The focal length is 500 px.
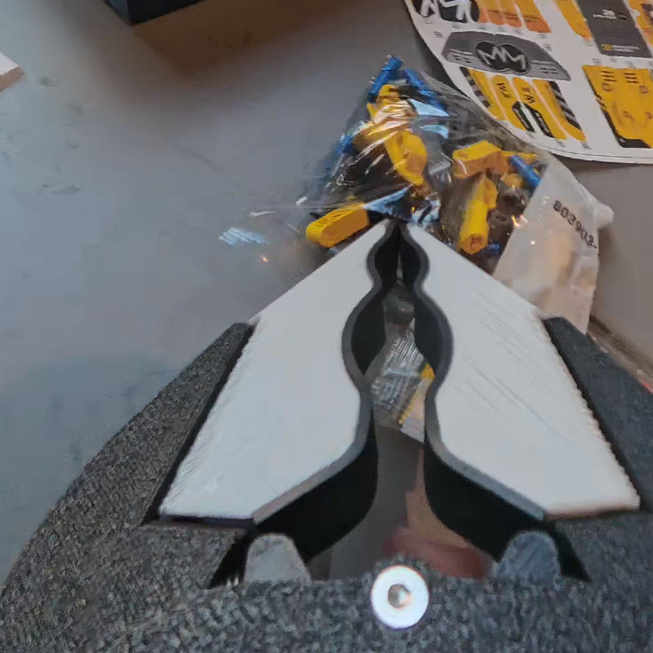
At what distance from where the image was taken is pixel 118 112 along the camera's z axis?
0.179 meters

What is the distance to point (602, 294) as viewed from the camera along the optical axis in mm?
196

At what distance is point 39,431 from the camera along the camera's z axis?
0.481 ft

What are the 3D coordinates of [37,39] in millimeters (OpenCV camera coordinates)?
(-97, -100, 181)

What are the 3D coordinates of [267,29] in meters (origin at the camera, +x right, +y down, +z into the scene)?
(-0.023, -0.125, 0.203)

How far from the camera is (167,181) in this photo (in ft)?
0.573

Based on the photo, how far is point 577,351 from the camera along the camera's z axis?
84 mm

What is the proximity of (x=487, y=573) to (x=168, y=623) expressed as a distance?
0.125 meters

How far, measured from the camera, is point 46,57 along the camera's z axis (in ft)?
0.590

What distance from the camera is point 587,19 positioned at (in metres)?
0.254

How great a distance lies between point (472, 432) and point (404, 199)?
0.106m

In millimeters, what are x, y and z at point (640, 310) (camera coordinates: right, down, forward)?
(138, -7, 197)

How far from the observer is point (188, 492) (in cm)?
7.2

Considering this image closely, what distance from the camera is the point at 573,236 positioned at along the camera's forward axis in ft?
0.563
